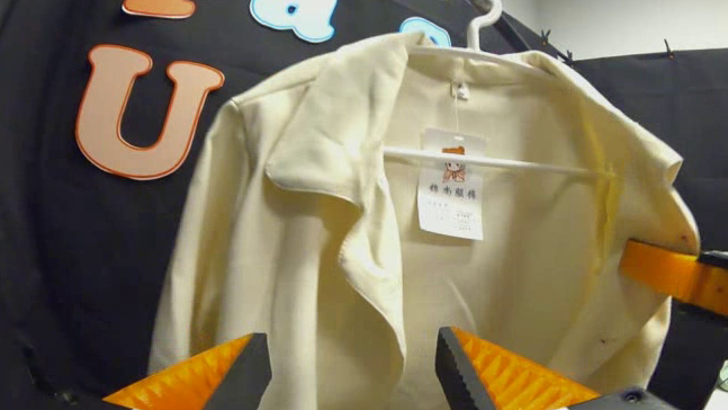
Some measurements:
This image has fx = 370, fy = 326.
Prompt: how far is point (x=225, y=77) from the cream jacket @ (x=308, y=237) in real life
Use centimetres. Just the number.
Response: 66.8

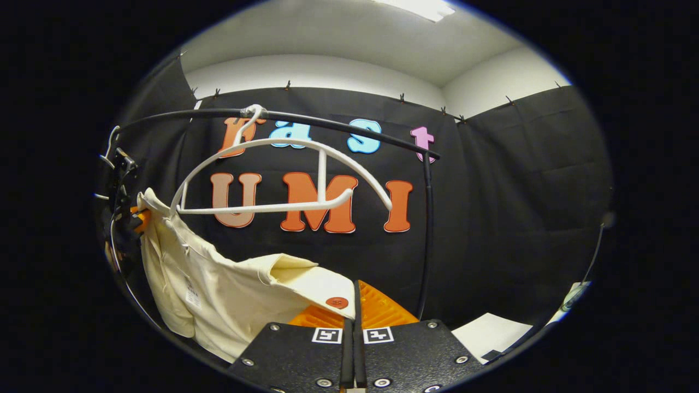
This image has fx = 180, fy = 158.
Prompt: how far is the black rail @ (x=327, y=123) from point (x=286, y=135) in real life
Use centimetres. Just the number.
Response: 68.6

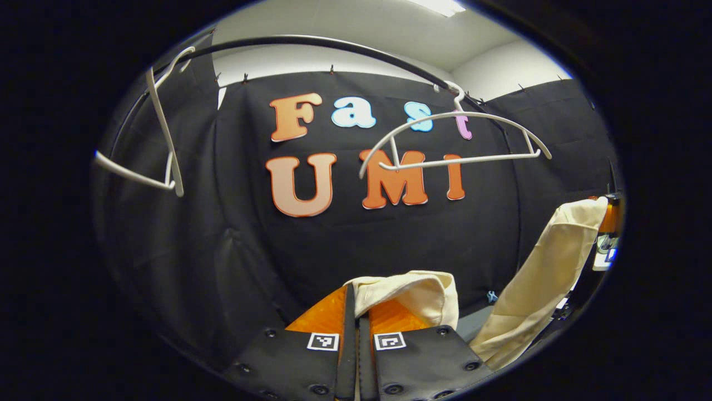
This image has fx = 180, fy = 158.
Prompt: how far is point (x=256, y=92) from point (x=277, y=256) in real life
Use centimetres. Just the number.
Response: 102.6

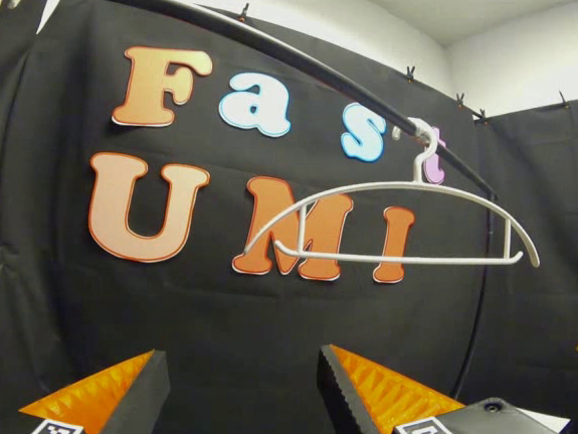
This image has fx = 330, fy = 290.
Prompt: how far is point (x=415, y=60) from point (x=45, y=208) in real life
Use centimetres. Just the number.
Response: 233.6

